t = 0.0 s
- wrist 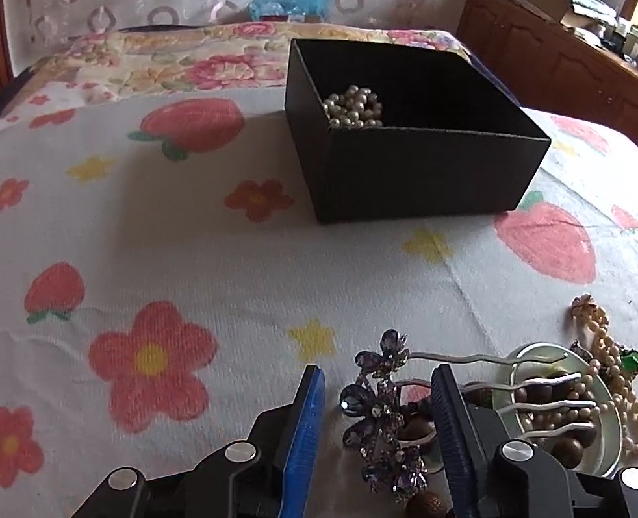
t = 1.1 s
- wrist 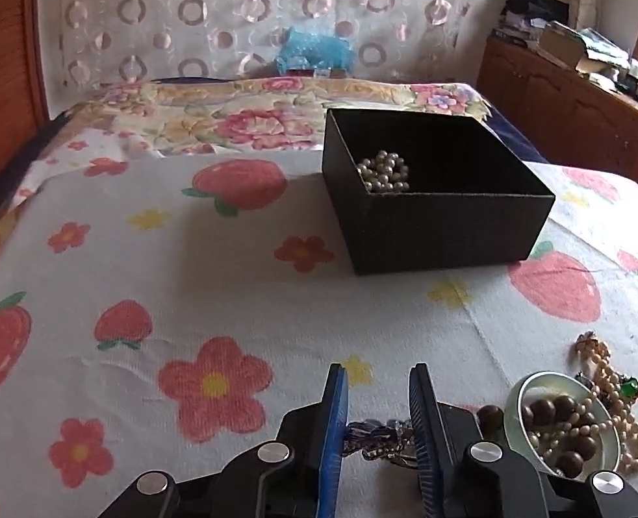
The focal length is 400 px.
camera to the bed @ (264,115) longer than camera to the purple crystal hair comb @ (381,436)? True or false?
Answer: True
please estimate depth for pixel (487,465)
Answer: Approx. 66 millimetres
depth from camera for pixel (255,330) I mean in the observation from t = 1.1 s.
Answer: Approx. 202 millimetres
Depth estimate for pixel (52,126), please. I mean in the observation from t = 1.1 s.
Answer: Approx. 925 millimetres
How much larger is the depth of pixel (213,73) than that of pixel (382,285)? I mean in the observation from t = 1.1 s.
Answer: Approx. 1629 millimetres
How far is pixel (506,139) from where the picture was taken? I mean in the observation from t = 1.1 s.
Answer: Approx. 1136 millimetres
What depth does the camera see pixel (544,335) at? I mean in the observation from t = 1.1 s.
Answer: Approx. 205 millimetres
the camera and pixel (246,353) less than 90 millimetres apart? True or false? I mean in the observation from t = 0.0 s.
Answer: False
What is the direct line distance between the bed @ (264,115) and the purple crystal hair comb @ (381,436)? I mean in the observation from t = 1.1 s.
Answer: Approx. 1132 millimetres
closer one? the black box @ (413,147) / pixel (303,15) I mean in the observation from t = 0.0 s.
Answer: The black box @ (413,147)
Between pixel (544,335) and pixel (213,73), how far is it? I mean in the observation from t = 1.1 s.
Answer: Approx. 2055 millimetres
